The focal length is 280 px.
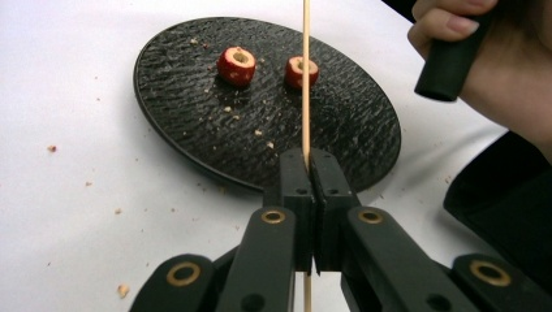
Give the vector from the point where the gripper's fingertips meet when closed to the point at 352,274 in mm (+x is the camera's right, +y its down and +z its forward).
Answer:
(9, 24, -41)

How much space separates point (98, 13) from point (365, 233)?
0.991ft

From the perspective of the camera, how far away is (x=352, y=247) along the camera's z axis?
0.067 meters

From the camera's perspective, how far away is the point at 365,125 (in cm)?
23.4

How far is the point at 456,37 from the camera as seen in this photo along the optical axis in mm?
147

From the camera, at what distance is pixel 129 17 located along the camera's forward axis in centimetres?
26.5

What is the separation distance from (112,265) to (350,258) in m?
0.114

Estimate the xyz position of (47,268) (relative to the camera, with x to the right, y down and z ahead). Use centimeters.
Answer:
(-9.9, 4.9, 12.2)

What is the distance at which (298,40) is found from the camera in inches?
11.36

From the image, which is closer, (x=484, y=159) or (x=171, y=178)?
(x=171, y=178)

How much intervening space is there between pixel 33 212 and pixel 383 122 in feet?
0.777

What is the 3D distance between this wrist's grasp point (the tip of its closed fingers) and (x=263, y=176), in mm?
55

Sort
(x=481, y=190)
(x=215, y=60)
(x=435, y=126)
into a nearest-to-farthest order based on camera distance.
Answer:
1. (x=481, y=190)
2. (x=215, y=60)
3. (x=435, y=126)

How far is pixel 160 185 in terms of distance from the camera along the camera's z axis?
163 mm

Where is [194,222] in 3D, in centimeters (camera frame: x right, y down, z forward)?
(-4.4, 3.7, 15.4)

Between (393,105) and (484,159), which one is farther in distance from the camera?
(393,105)

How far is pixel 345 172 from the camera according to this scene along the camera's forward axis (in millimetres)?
189

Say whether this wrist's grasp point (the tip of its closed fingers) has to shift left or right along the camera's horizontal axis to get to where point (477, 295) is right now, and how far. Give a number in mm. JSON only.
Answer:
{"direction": "right", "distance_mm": 26}

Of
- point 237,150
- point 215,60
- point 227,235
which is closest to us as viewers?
point 227,235

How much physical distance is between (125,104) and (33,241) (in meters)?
0.101

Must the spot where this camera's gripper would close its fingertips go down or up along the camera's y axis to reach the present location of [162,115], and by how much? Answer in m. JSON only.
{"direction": "up", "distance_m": 0.031}

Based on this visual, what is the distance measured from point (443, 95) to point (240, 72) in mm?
137

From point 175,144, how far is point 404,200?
0.548 ft

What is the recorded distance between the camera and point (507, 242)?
182 millimetres

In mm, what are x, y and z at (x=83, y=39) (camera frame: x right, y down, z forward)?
(-155, -94, 226)

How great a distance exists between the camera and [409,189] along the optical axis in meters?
0.221

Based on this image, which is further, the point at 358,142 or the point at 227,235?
the point at 358,142
